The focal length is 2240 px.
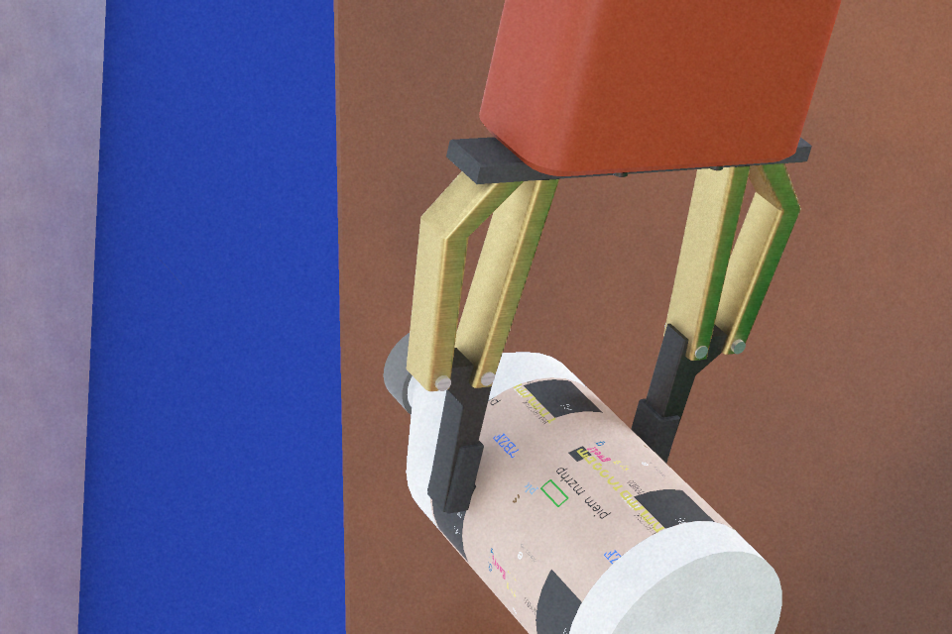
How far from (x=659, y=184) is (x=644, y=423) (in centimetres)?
23.6

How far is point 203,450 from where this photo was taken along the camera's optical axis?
67.35 inches

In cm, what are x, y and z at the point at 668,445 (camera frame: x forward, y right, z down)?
(70.7, 6.1, 4.1)

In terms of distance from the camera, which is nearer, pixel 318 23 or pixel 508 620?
pixel 508 620

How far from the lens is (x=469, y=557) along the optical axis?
0.683 metres

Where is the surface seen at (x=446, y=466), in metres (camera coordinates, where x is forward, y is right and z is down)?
(0.666, -0.009, 0.044)

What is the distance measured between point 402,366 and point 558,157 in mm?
155

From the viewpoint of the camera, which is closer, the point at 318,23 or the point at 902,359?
the point at 902,359

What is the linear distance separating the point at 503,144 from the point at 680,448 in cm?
27.3

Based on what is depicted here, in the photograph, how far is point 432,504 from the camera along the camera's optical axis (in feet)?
2.281

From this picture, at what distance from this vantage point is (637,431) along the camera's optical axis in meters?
0.710

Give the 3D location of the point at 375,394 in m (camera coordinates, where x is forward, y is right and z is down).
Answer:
(0.884, -0.040, 0.031)

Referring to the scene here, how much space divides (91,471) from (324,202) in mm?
292

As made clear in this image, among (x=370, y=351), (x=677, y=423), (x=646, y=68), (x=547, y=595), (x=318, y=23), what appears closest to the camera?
(x=646, y=68)

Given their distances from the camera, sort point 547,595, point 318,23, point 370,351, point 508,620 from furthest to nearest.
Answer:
point 318,23 → point 370,351 → point 508,620 → point 547,595

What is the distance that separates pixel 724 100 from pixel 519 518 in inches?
5.39

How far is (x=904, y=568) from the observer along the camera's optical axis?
2.733ft

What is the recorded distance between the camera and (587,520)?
2.109ft

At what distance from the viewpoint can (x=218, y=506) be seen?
1686 mm

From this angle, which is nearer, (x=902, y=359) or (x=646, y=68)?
(x=646, y=68)

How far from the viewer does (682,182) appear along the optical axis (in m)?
0.924

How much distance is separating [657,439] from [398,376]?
92 millimetres

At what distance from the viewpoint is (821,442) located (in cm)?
86.1
